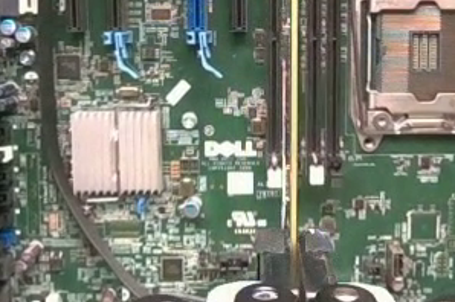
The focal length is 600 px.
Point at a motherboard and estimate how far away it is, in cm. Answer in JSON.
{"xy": [359, 112], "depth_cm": 31.0}
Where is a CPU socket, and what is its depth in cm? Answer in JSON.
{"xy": [423, 25], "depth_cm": 30.7}
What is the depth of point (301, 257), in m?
0.14
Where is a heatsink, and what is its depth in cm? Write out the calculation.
Position in the image: (118, 145)
Edge pixels: (72, 152), (161, 150)
Apparent span = √((161 − 72)² + (152 − 150)²) = 89 px
Real span ≈ 4.5 cm
Depth = focal length × real span / apparent span = 600 × 4.5 / 89 = 30.3 cm
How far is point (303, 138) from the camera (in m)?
0.31
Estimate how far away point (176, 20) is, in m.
0.31
